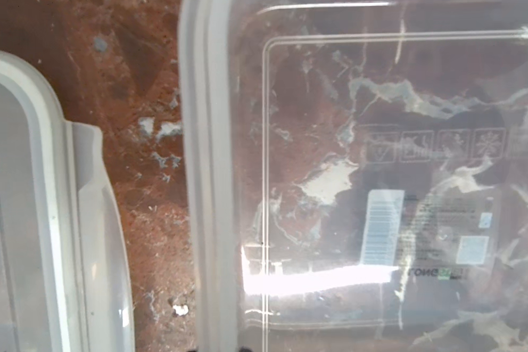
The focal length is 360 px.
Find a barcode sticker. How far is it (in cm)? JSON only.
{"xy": [383, 219], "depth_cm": 14.0}
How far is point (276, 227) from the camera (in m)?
0.140
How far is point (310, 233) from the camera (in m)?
0.141
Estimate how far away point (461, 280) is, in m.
0.147
